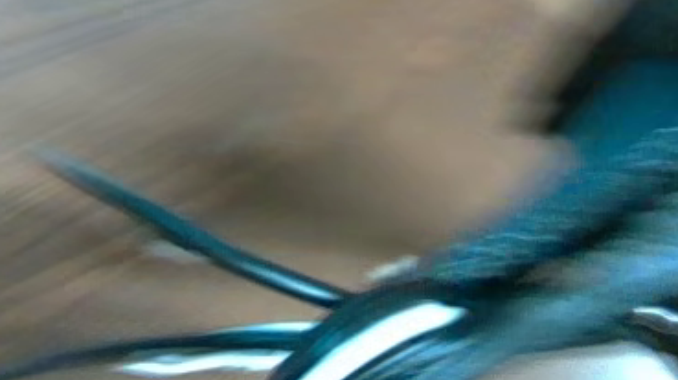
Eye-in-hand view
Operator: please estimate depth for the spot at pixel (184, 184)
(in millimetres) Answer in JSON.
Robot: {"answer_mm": 444}
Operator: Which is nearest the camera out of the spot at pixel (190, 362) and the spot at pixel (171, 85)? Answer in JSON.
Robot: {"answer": "spot at pixel (190, 362)"}
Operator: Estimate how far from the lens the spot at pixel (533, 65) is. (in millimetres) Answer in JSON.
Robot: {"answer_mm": 727}
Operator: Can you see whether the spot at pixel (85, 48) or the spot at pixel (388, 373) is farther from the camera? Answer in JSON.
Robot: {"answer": "spot at pixel (85, 48)"}
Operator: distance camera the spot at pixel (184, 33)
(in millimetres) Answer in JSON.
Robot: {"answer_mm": 540}
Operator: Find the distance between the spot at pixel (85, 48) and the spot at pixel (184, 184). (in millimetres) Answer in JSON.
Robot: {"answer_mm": 155}
